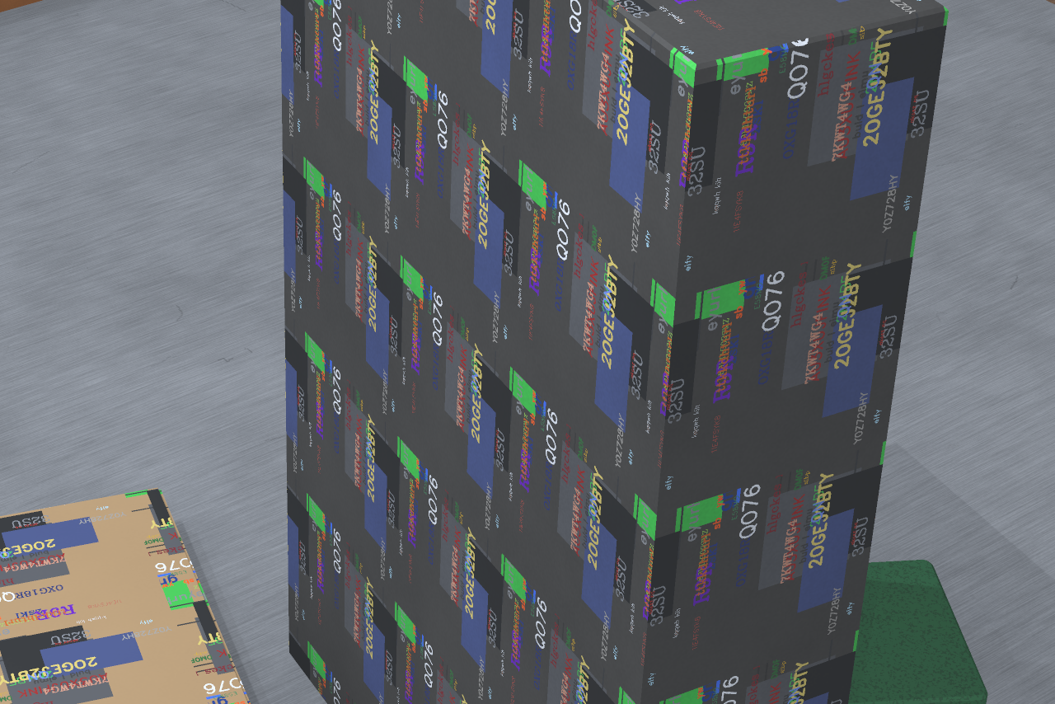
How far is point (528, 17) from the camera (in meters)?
0.547

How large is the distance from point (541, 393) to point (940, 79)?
0.577 metres

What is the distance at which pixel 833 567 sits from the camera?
593 millimetres

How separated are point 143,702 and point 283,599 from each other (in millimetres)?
79

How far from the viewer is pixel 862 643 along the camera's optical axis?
76.2 centimetres

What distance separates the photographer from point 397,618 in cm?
70.0

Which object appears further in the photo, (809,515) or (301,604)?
(301,604)

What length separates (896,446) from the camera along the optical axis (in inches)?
35.05

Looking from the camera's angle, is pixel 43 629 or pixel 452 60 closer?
pixel 452 60

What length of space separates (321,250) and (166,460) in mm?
206

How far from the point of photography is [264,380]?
908 mm

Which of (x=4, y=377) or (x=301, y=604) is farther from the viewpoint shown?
(x=4, y=377)

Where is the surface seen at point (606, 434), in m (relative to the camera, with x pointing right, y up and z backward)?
(0.017, -0.018, -0.564)

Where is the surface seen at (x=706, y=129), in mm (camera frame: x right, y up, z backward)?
(35, 43, -503)

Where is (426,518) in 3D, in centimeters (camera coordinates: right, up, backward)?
(-2.6, -4.3, -66.5)

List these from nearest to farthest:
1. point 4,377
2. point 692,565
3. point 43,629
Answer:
point 692,565, point 43,629, point 4,377

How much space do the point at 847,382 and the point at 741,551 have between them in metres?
0.045

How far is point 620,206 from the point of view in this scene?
0.533m

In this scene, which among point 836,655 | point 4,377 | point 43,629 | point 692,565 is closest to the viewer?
point 692,565

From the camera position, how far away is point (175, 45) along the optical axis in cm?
111.9

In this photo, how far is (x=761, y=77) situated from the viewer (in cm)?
50.3

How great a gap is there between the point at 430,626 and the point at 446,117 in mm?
153

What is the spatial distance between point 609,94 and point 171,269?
0.467 meters
